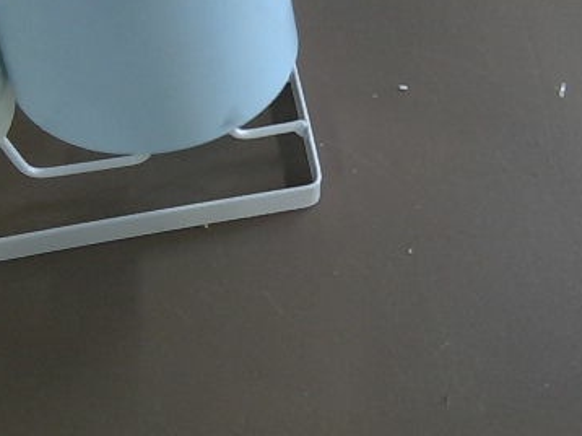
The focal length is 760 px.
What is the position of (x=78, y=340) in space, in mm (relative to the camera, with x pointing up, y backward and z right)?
(-41, -253, -70)

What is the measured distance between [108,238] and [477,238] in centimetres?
13.1

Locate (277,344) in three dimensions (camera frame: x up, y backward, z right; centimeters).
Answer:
(-4.2, -25.3, -0.5)

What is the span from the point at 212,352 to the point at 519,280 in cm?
11.0

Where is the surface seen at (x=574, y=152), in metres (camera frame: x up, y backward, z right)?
(0.025, -0.285, 0.108)

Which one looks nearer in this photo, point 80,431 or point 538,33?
point 80,431

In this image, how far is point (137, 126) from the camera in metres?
0.180

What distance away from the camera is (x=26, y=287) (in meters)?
0.261

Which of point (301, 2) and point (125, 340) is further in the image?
point (301, 2)

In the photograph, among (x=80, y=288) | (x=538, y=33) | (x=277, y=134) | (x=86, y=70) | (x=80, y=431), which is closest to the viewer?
(x=86, y=70)

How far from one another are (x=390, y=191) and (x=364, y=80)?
0.049m

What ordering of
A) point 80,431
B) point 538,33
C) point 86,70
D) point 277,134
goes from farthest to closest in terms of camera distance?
point 538,33 > point 277,134 > point 80,431 > point 86,70

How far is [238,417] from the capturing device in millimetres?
242

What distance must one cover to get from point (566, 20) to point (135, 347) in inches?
8.50

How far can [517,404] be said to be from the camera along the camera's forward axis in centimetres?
24.4

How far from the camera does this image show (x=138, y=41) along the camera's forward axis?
164mm

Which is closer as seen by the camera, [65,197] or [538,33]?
[65,197]

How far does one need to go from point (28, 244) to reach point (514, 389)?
17.1 centimetres

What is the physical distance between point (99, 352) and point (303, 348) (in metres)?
0.067

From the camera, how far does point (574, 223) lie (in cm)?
27.3

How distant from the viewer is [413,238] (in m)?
0.270

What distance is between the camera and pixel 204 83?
175 mm

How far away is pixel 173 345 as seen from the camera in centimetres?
25.2
